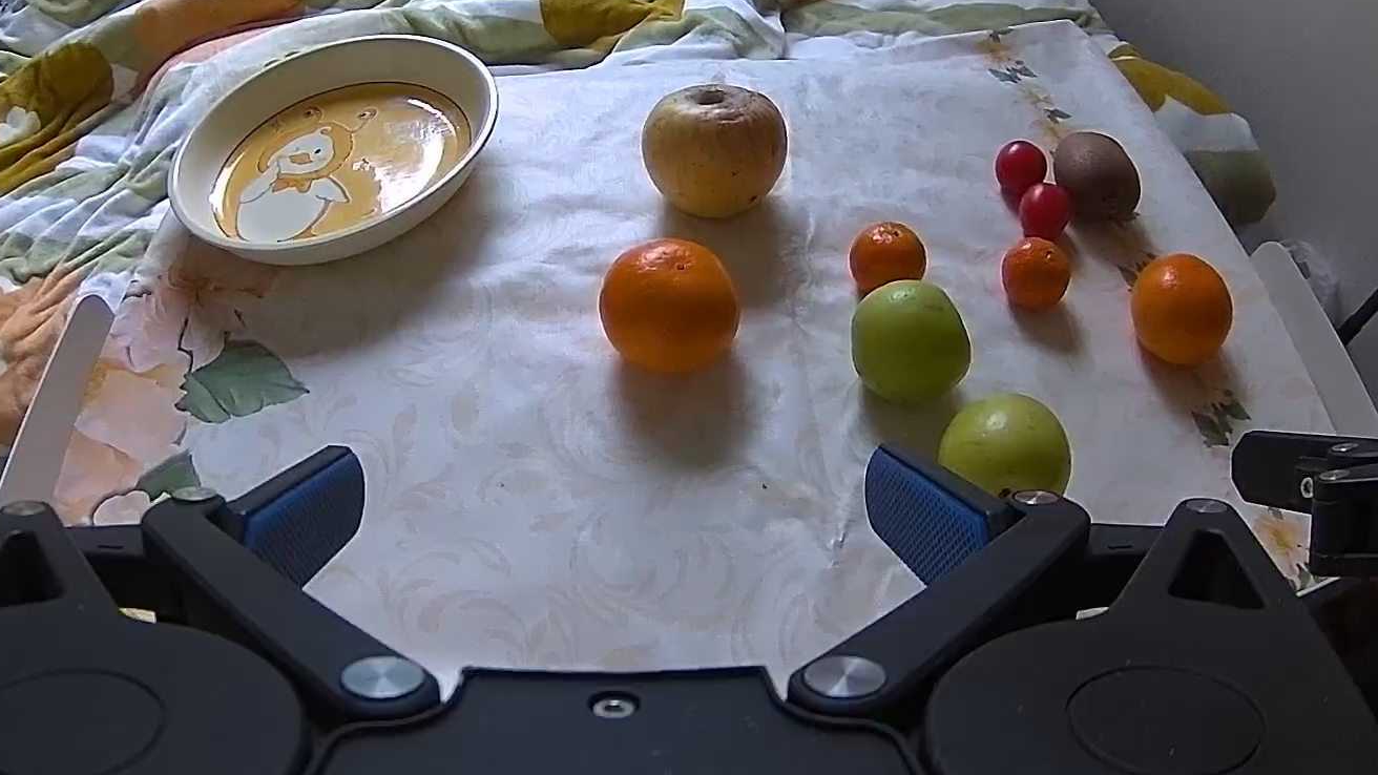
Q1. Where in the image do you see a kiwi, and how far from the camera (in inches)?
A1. column 1094, row 173, 14.2 inches

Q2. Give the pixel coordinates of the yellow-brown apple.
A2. column 714, row 152

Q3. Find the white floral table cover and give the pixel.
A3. column 509, row 465

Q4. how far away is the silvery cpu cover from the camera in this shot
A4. Can't see any silvery cpu cover.

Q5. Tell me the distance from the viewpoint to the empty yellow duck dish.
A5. Approx. 17.2 inches.

